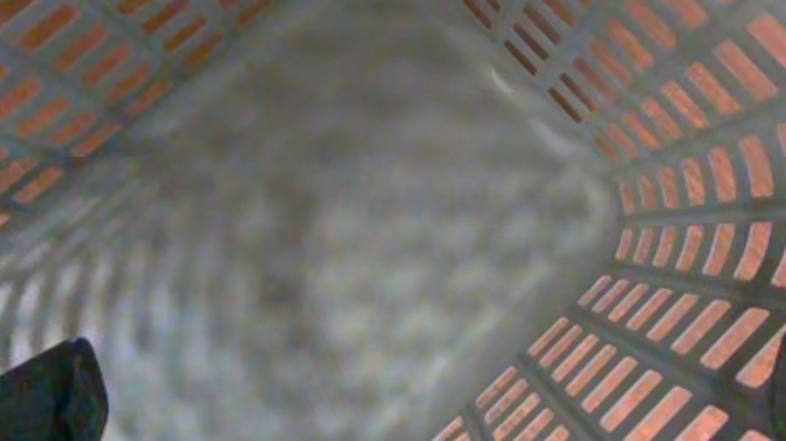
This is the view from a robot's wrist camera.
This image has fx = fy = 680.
Measure the gap from the fingertips to the grey plastic lattice basket at (x=253, y=26). Use a full sentence. The Euclidean distance from the gripper fingertips to the grey plastic lattice basket at (x=253, y=26) is 0.321m.
